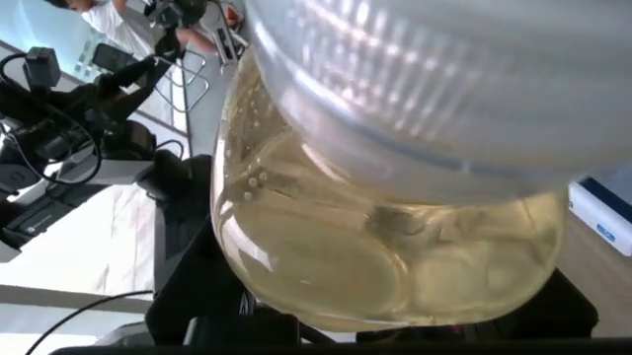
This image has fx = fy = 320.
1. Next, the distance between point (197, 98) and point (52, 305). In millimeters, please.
approximately 2058 millimeters
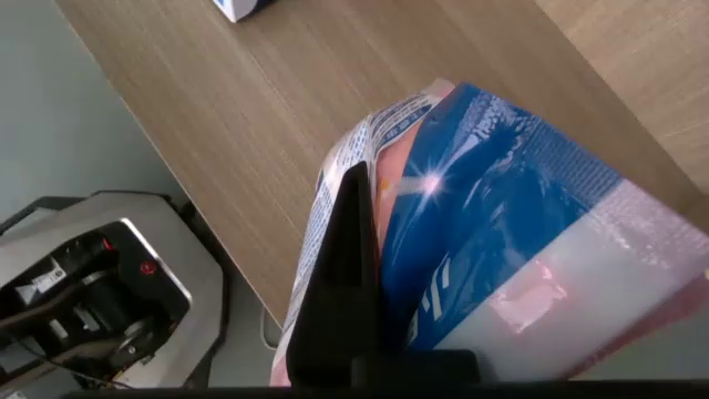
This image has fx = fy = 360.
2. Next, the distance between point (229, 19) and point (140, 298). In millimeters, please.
approximately 733 millimeters
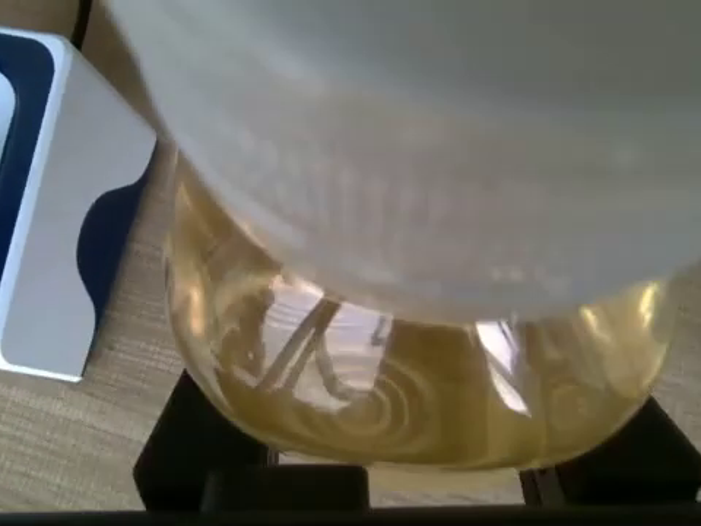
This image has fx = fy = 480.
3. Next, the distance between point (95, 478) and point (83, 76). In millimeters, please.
approximately 139 millimeters
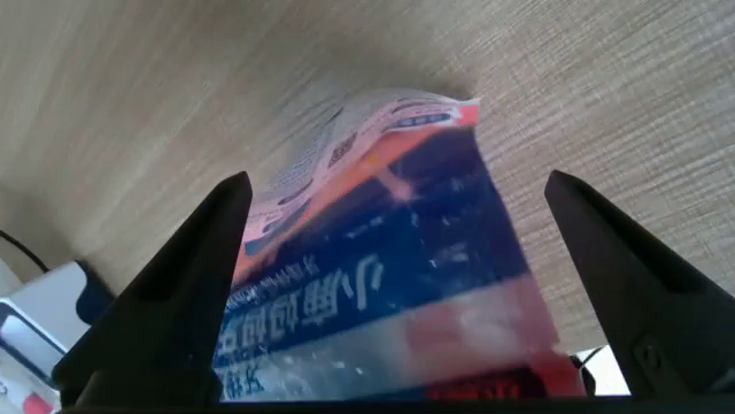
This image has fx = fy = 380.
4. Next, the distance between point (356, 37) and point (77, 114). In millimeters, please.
approximately 256 millimeters
